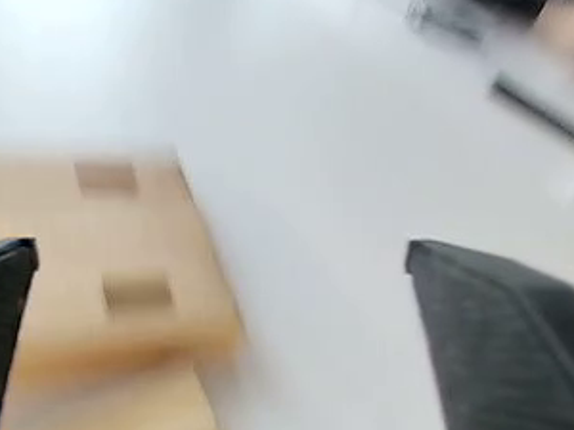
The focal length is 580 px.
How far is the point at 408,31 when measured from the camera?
2.389 feet

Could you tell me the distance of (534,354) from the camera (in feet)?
0.221

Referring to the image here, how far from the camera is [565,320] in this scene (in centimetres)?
6.8

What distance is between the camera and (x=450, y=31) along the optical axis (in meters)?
0.769

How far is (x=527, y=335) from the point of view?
0.227 ft
